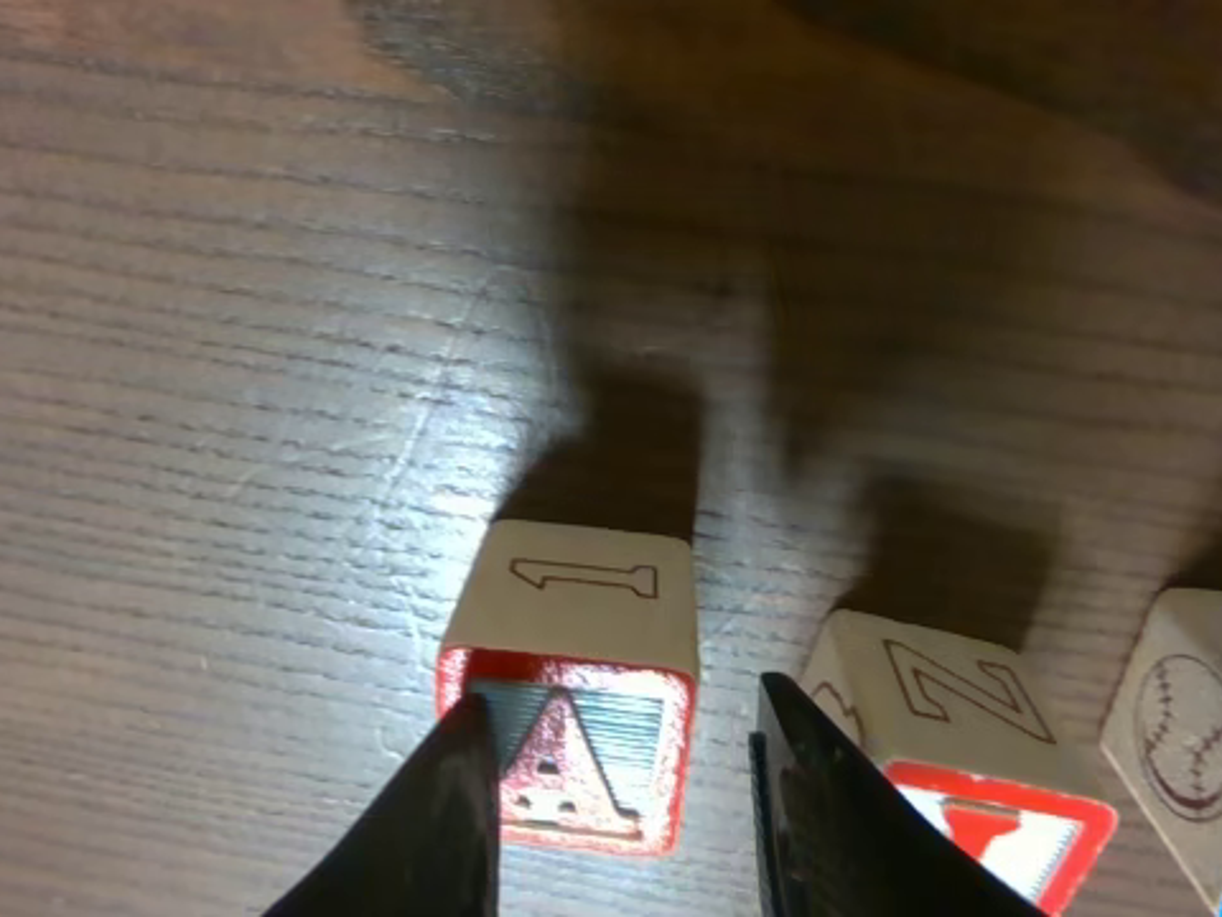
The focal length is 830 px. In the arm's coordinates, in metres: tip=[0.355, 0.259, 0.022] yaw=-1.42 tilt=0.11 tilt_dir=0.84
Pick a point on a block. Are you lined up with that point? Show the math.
Block: at (571, 638)
Where the gripper would land: (598, 754)
Offset right in the image ≈ -0.004 m
Offset up in the image ≈ 0.013 m
Image right, in the arm's axes = (cos(yaw), sin(yaw)) = (cos(-1.42), sin(-1.42)) = (0.150, -0.989)
Image up, in the arm's axes = (-sin(yaw), cos(yaw)) = (0.989, 0.150)
Move = offset right × image right + offset up × image up = -0.004 × (0.150, -0.989) + 0.013 × (0.989, 0.150) = (0.012, 0.006) m
Goal = tip + move = (0.355, 0.259) + (0.012, 0.006) = (0.367, 0.265) m
Distance to move = √(0.012² + 0.006²) = 0.013 m
Lined up (within 0.02 m)? 0.013 < 0.02, so yes
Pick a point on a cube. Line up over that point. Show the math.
Cube: at (922, 689)
Where the gripper would land: (598, 754)
Offset right in the image ≈ 0.041 m
Offset up in the image ≈ 0.001 m
Image right, in the arm's axes = (cos(yaw), sin(yaw)) = (cos(-1.42), sin(-1.42)) = (0.150, -0.989)
Image up, in the arm's axes = (-sin(yaw), cos(yaw)) = (0.989, 0.150)
Move = offset right × image right + offset up × image up = 0.041 × (0.150, -0.989) + 0.001 × (0.989, 0.150) = (0.007, -0.040) m
Goal = tip + move = (0.355, 0.259) + (0.007, -0.040) = (0.362, 0.219) m
Distance to move = √(0.007² + (-0.040)²) = 0.041 m
Lined up to begin with (within 0.02 m)? 0.041 ≥ 0.02, so no
